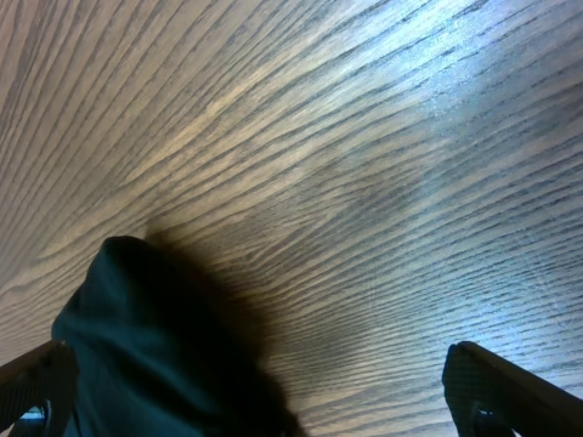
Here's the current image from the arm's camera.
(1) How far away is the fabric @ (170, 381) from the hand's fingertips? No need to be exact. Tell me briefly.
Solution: 11 cm.
